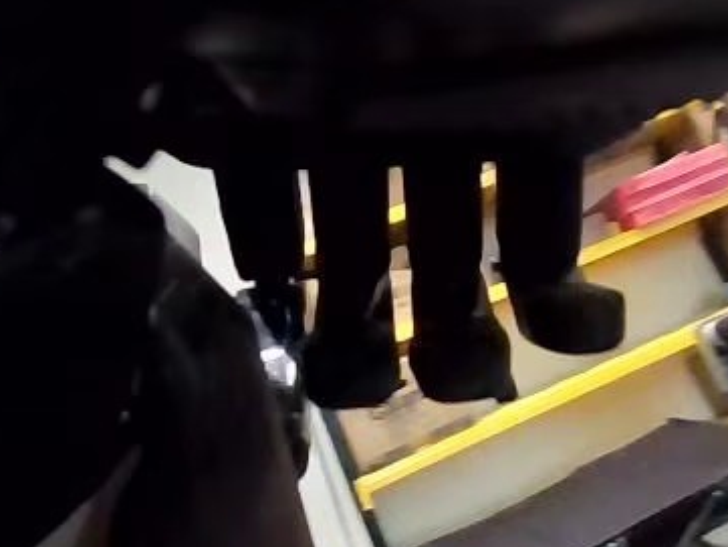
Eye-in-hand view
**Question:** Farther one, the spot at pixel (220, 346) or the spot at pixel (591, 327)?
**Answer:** the spot at pixel (591, 327)

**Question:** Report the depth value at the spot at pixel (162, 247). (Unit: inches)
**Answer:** about 2.4 inches

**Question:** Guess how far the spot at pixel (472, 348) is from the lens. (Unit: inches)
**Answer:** about 4.4 inches

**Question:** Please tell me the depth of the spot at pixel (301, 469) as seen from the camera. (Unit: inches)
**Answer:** about 3.7 inches

